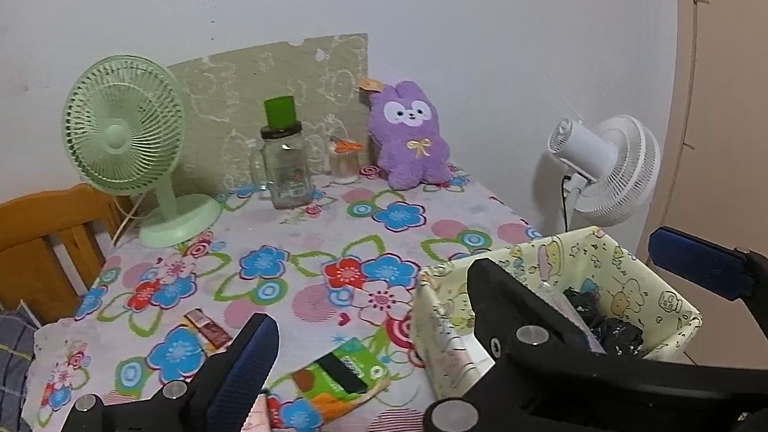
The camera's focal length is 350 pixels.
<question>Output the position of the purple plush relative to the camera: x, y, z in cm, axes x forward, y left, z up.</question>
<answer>(62.4, -0.2, 19.5)</answer>
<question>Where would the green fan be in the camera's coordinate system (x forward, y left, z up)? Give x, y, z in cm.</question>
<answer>(34.9, 37.6, 14.1)</answer>
